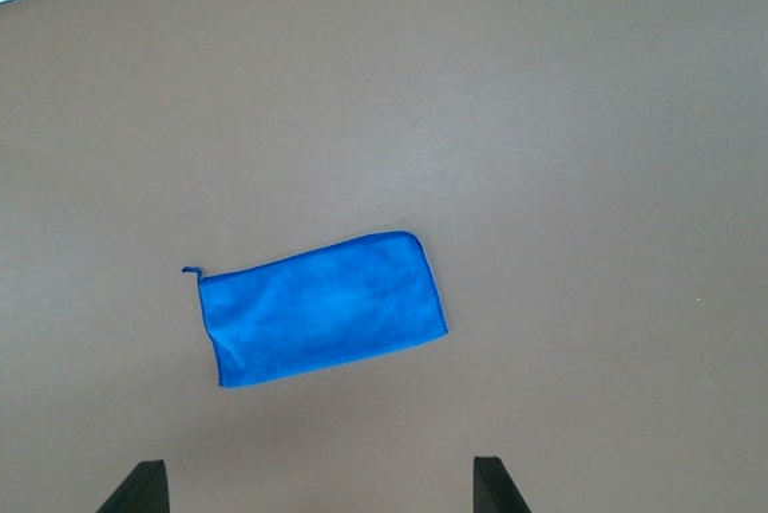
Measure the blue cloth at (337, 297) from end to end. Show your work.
Actual size ≈ 29.4 cm
Opposite edges: (206, 328), (431, 276)
Apparent size = sqrt((431 - 206)^2 + (328 - 276)^2) = 231 px
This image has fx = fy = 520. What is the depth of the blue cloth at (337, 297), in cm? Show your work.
Distance = focal length * actual size / apparent size = 520 * 29.4 / 231 = 66.2 cm
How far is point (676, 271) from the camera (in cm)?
64.6
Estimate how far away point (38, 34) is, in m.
0.646
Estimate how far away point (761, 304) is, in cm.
64.6
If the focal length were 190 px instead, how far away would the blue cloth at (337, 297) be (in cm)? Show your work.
Distance = focal length * actual size / apparent size = 190 * 29.4 / 231 = 24.2 cm
